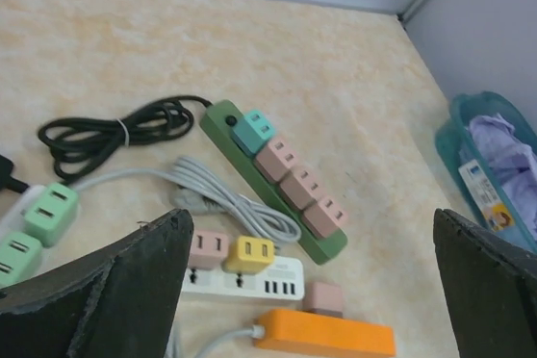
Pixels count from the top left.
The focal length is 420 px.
Q: Seen from the camera, to align the gripper with the yellow plug, should I move the yellow plug left or right?
A: Right.
Q: Sweeping upward from the bottom border of the picture, would the yellow plug be reached after the orange socket strip?
A: Yes.
